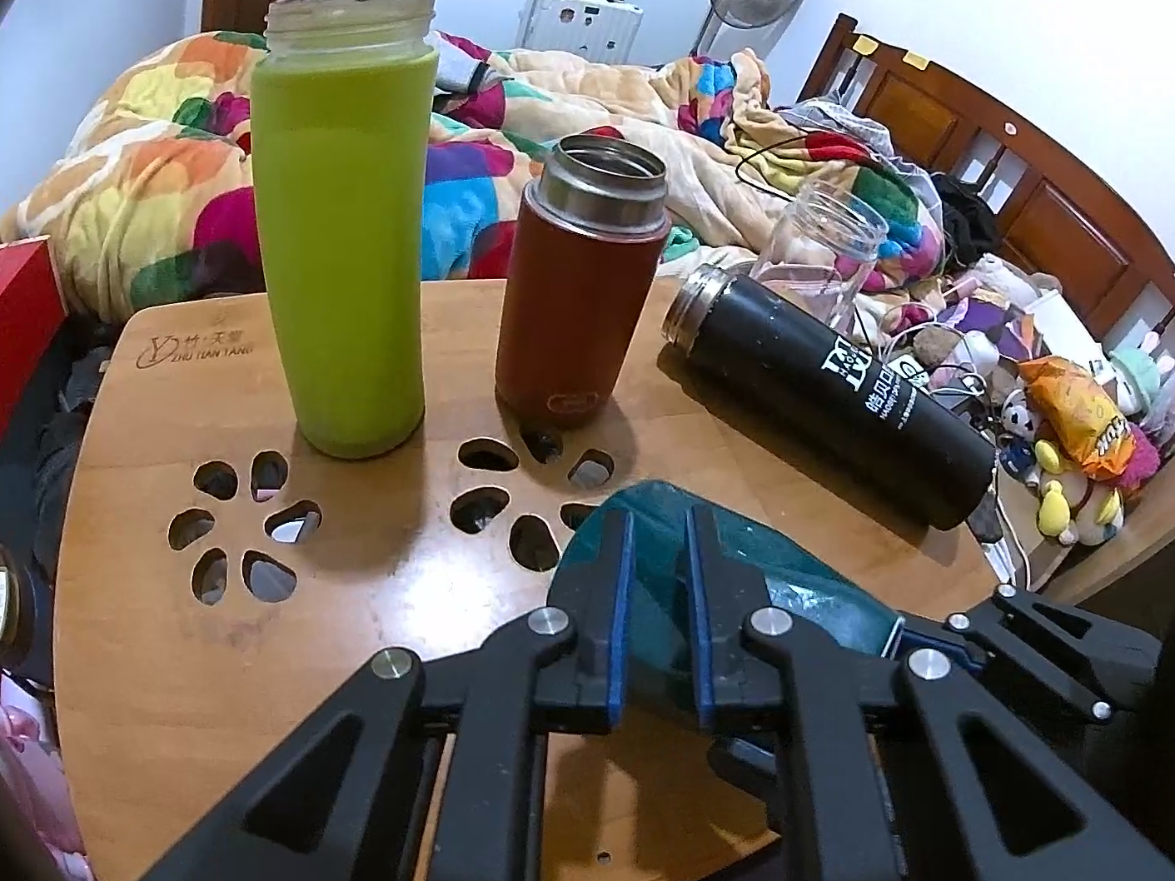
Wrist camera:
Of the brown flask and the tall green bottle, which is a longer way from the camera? brown flask
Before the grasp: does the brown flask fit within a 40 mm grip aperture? Nope
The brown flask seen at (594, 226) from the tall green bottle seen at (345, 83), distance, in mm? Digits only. 100
